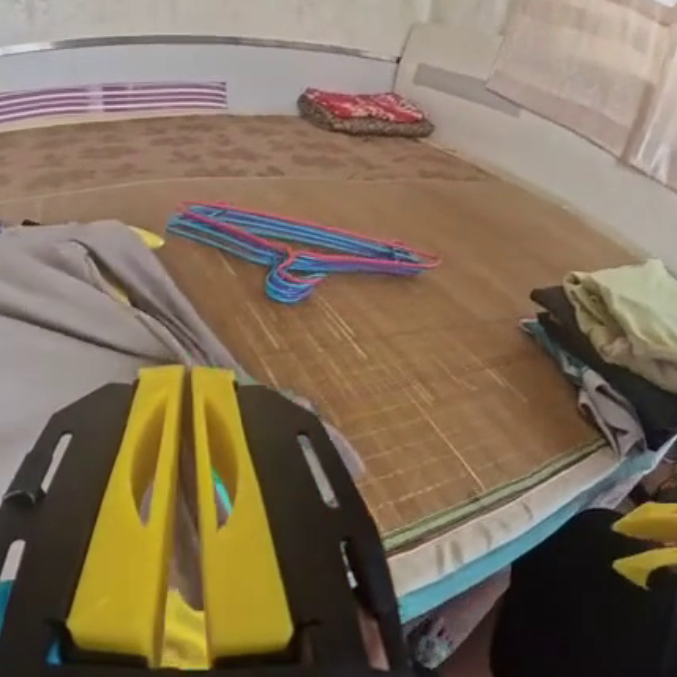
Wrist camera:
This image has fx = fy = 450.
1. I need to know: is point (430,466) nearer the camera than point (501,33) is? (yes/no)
yes
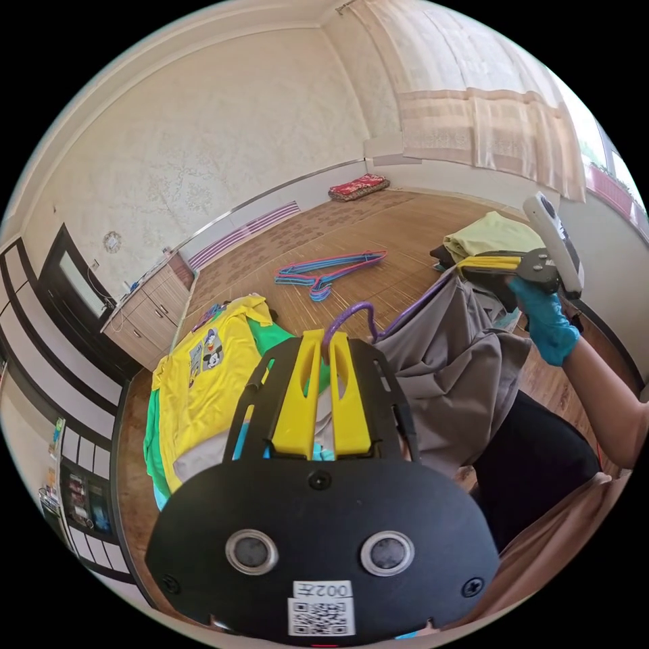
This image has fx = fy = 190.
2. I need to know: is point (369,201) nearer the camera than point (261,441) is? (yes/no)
no
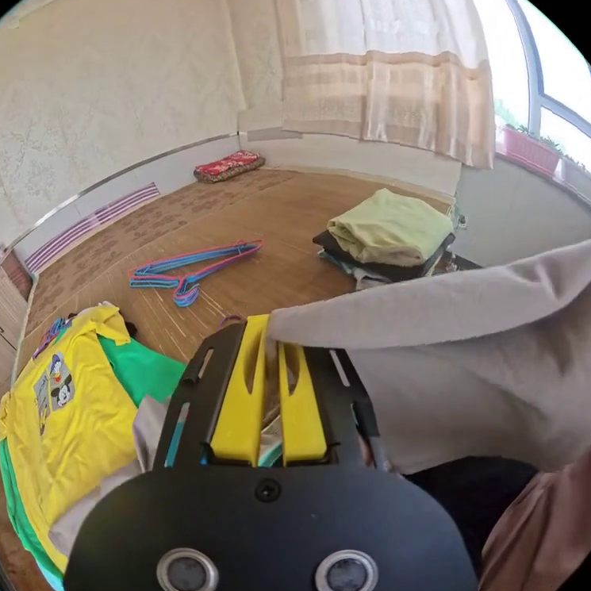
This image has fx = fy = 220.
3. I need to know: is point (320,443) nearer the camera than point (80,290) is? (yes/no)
yes
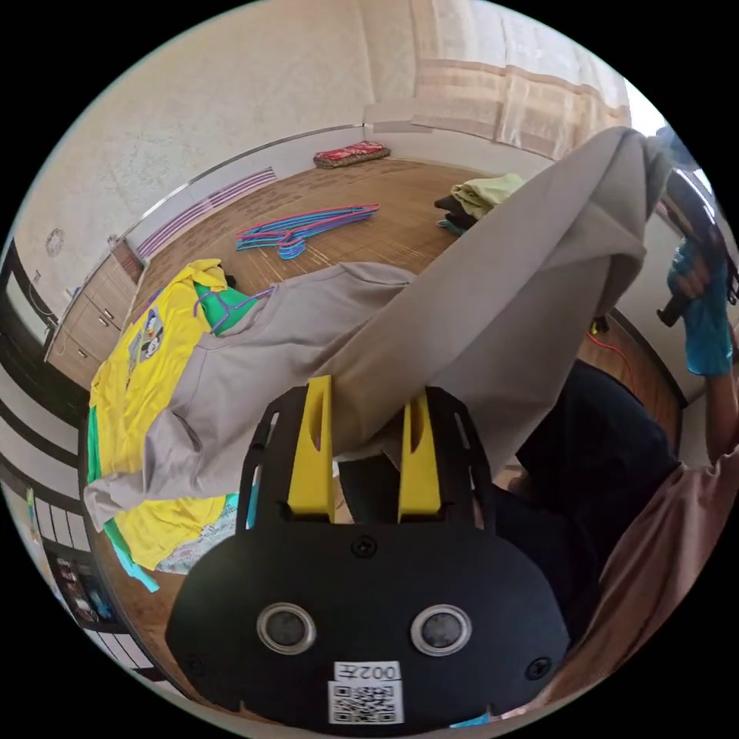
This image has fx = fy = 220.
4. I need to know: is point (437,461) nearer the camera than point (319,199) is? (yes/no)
yes
